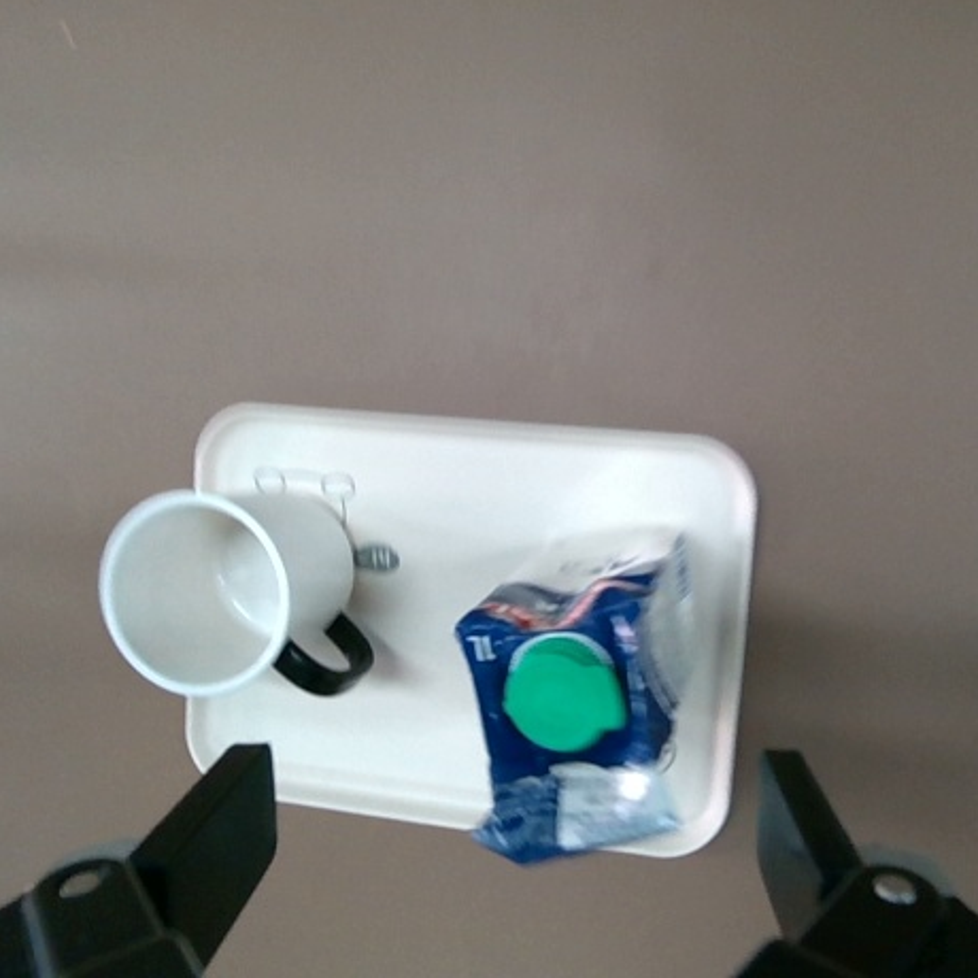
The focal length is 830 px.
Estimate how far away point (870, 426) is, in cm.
41.0
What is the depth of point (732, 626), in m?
0.414
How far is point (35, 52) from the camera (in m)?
0.465
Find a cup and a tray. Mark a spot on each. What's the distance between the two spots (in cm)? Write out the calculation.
Cup: at (213, 579), depth ≈ 43.4 cm
Tray: at (458, 494), depth ≈ 43.9 cm
Offset in the image plane ≈ 13.7 cm
Depth offset = 43.9 - 43.4 = 0.5 cm
Distance = √(offset in the image plane² + depth offset²) = √(13.7² + 0.5²) = 13.7 cm
